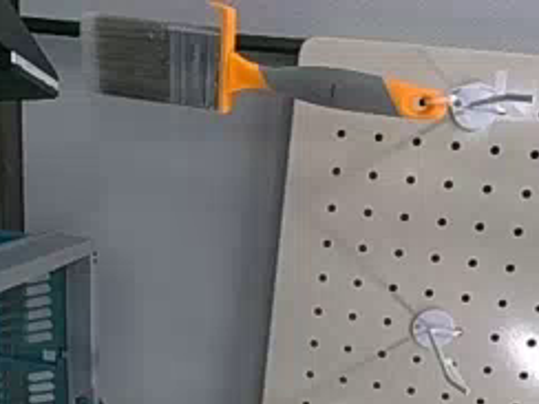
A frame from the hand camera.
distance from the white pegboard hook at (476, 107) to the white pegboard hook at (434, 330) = 0.17 metres
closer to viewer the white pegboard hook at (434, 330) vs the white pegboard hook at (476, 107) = the white pegboard hook at (476, 107)
